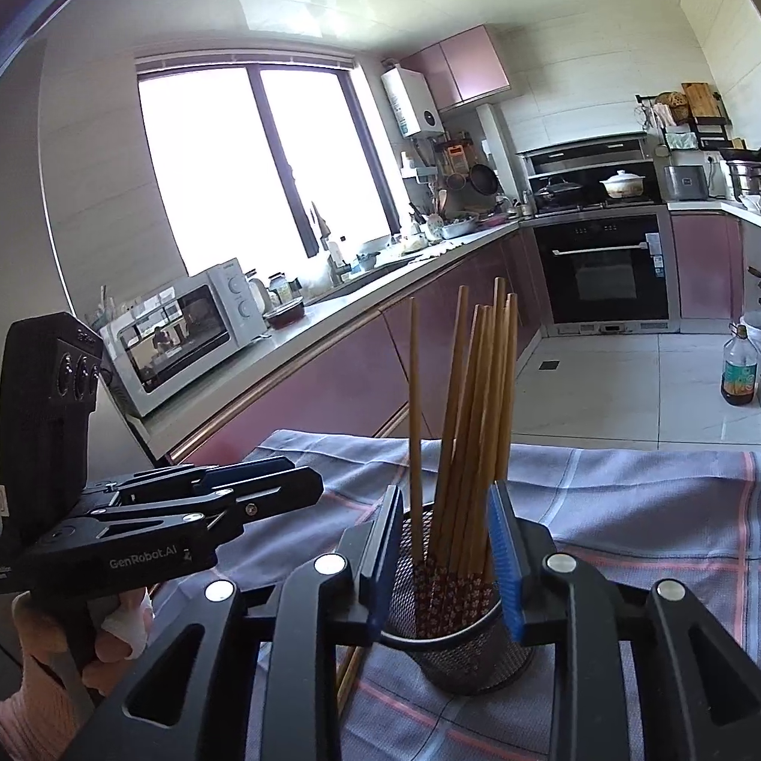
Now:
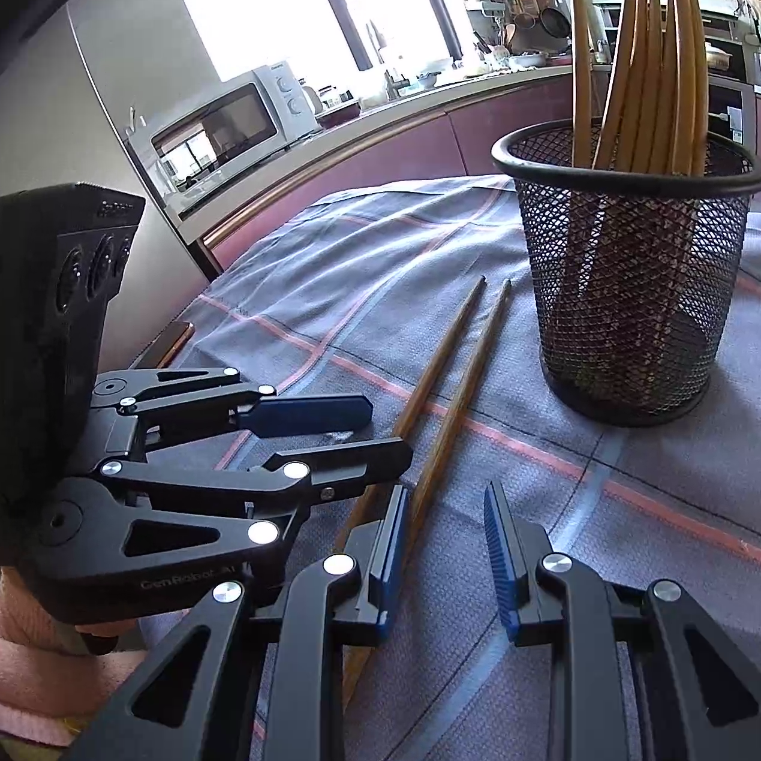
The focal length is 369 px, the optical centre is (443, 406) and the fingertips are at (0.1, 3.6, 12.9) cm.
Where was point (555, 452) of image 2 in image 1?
[420, 712]
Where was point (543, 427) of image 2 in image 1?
[414, 696]
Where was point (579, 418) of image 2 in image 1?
[436, 691]
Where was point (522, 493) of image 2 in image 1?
[401, 734]
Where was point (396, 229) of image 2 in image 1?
[326, 506]
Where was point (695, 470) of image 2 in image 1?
[506, 723]
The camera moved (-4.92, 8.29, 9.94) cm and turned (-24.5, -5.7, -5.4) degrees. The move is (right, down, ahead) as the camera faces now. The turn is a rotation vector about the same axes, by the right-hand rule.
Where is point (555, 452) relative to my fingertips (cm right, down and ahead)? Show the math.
Same point in image 1: (420, 712)
Lens distortion: too large to triangulate
Depth ≈ 13.3 cm
Right of the camera ≈ 4.2 cm
Down from the camera ≈ 1.7 cm
Offset = (right, down, depth) - fingertips = (4.2, 1.7, 13.3) - (0.1, 3.6, 12.9) = (4.1, -1.9, 0.4) cm
Would the fingertips close on that exact spot? maybe
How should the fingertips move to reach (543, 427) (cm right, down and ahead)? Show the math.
Same point in image 1: (414, 696)
Lens distortion: too large to triangulate
Depth ≈ 14.1 cm
Right of the camera = (x - centre x) · depth / focal length = (543 - 443) · 14.1 / 369 = 3.8 cm
Down from the camera = (y - centre y) · depth / focal length = (427 - 406) · 14.1 / 369 = 0.8 cm
Offset = (right, down, depth) - fingertips = (3.8, 0.8, 14.1) - (0.1, 3.6, 12.9) = (3.7, -2.8, 1.2) cm
Would the fingertips close on that exact spot? no
